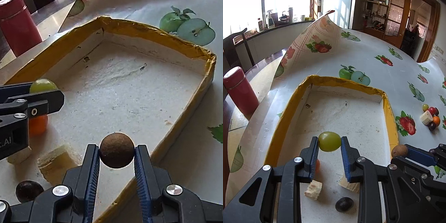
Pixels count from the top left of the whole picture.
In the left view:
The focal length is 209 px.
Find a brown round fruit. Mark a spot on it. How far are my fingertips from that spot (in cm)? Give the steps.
Where the fingertips would meet: pixel (117, 155), depth ≈ 12.9 cm
Brown round fruit: pixel (117, 151), depth ≈ 11.4 cm
Forward = object depth − fingertip depth = 11.4 − 12.9 = -1.5 cm
Right of the fingertips ≈ 0.0 cm
Down from the fingertips ≈ -0.7 cm
Total distance = √(forward² + right² + down²) = √((-1.5)² + 0.0² + (-0.7)²) = 1.7 cm
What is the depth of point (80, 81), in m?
0.275
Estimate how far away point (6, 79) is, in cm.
30.2
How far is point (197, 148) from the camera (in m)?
0.186
